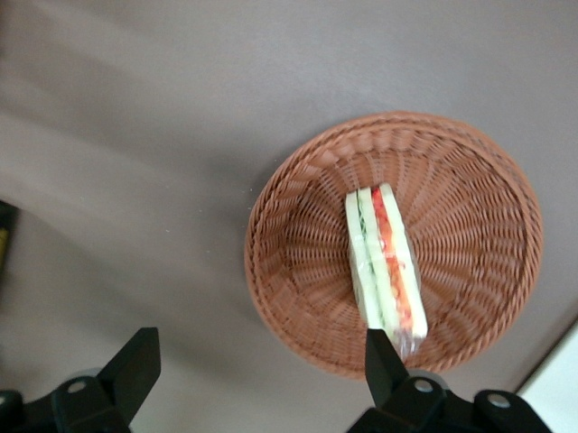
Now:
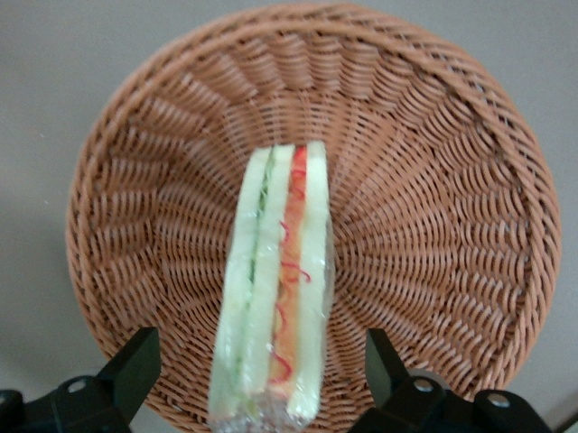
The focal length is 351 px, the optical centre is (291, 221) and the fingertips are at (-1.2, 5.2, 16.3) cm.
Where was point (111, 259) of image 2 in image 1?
[269, 278]
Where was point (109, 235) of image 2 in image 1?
[267, 265]
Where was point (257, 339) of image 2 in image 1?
[388, 302]
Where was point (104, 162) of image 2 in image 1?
[263, 223]
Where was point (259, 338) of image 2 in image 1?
[389, 302]
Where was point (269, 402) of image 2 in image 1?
[404, 331]
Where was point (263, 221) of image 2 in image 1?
[368, 239]
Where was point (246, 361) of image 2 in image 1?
[386, 314]
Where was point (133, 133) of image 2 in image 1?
[276, 203]
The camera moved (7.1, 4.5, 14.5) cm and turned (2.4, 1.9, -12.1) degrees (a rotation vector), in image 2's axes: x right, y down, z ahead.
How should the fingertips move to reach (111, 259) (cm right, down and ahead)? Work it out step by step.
In image 1: (269, 278)
Lens distortion: small
Without the rotation = (269, 278) rotated by (-2.4, -1.9, 12.1) degrees = (244, 286)
Shift in x = 244 - 111 = 133 px
Pixels from centre = 244 - 291 = -47 px
Depth = (focal length * move right - pixels from centre * move ahead) / shift = (351 * 7.1 - (-47) * 14.5) / 133 = (2492.1 - (-681.5)) / 133 = 3173.6 / 133 = 23.9 cm
Right of the camera = (x - centre x) * depth / focal length = (111 - 291) * 23.9 / 351 = -12.3 cm
Down from the camera = (y - centre y) * depth / focal length = (259 - 221) * 23.9 / 351 = 2.6 cm
Offset = (right, down, depth) - fingertips = (-12.3, 2.6, 23.9) - (-1.2, 5.2, 16.3) = (-11.1, -2.6, 7.6) cm
Is that point where the fingertips would close? no
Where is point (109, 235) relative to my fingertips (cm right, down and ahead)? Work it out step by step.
In image 1: (267, 265)
Lens distortion: small
Without the rotation = (267, 265) rotated by (-2.4, -1.9, 12.1) degrees = (245, 273)
Shift in x = 245 - 109 = 136 px
Pixels from centre = 245 - 291 = -46 px
Depth = (focal length * move right - pixels from centre * move ahead) / shift = (351 * 7.1 - (-46) * 14.5) / 136 = (2492.1 - (-667)) / 136 = 3159.1 / 136 = 23.2 cm
Right of the camera = (x - centre x) * depth / focal length = (109 - 291) * 23.2 / 351 = -12.0 cm
Down from the camera = (y - centre y) * depth / focal length = (235 - 221) * 23.2 / 351 = 0.9 cm
Offset = (right, down, depth) - fingertips = (-12.0, 0.9, 23.2) - (-1.2, 5.2, 16.3) = (-10.8, -4.3, 6.9) cm
Is that point where the fingertips would close? no
